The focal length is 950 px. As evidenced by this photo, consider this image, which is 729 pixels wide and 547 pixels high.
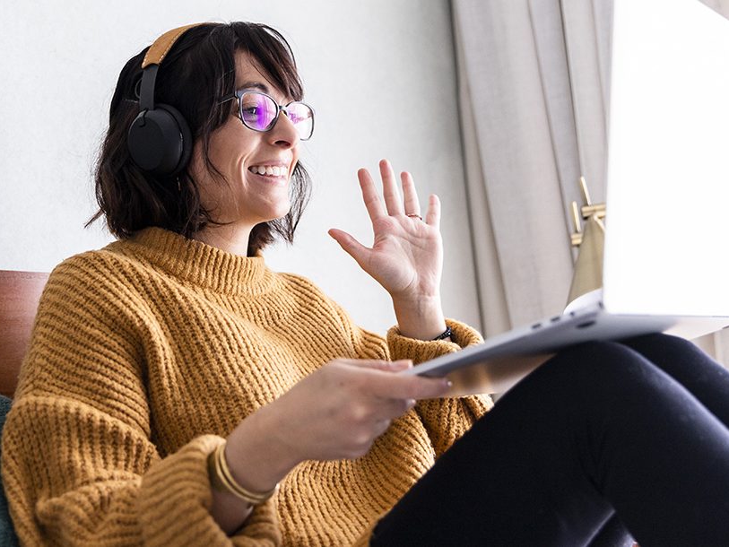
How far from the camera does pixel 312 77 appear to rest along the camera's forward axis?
1988 millimetres

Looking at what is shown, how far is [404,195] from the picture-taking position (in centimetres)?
139

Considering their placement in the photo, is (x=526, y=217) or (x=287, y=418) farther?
(x=526, y=217)

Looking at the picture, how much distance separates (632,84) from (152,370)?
59 cm

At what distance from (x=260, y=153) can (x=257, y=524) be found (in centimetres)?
56

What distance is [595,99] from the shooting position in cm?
215

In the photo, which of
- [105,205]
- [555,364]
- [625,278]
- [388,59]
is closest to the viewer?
[625,278]

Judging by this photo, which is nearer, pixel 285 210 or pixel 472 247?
pixel 285 210

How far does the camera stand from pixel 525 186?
7.40 feet

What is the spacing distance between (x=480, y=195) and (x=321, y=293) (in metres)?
1.07

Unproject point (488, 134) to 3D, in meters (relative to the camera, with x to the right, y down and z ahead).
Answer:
(0.30, -0.34, 2.31)

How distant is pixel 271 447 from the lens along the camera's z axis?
80cm

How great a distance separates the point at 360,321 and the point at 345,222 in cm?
21

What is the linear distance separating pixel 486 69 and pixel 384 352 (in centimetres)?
120

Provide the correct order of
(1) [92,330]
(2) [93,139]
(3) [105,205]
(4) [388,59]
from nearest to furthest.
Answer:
(1) [92,330] → (3) [105,205] → (2) [93,139] → (4) [388,59]

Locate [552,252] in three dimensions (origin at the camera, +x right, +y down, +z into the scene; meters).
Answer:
(0.44, -0.05, 2.22)

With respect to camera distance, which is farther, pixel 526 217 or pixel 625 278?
pixel 526 217

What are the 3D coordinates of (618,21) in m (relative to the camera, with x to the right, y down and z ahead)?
(0.20, -0.20, 0.76)

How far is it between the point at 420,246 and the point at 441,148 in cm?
103

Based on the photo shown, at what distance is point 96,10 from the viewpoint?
1549mm

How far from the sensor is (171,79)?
125 cm

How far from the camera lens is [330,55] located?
2.04 metres

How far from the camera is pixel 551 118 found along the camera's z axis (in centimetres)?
222
